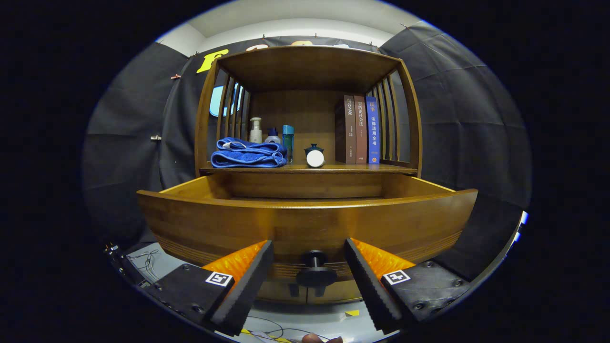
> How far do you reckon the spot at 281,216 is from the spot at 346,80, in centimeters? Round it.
roughly 61 cm
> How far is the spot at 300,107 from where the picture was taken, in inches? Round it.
roughly 24 in
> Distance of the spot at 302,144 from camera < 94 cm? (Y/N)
Y
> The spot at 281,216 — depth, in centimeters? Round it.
roughly 14 cm
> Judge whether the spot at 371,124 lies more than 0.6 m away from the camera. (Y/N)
N
